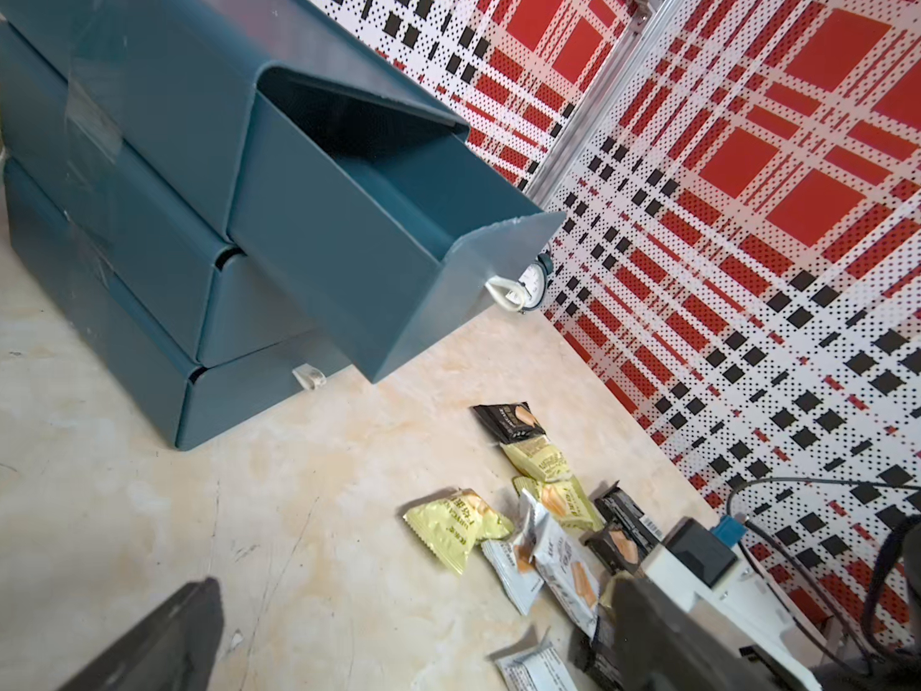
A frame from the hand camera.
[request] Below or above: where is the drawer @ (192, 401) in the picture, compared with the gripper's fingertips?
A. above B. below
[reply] A
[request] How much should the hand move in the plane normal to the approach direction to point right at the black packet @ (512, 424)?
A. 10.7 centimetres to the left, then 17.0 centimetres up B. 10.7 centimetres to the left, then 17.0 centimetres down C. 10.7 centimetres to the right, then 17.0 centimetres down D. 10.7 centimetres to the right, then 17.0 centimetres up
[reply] C
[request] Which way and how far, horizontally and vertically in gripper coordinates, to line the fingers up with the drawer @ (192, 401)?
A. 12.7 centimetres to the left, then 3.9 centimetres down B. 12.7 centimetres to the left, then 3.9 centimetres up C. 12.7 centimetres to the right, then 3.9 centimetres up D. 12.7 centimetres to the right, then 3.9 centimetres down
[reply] A
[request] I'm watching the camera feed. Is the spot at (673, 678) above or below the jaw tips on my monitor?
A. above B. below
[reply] B
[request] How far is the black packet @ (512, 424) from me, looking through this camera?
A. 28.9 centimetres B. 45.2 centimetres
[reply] B
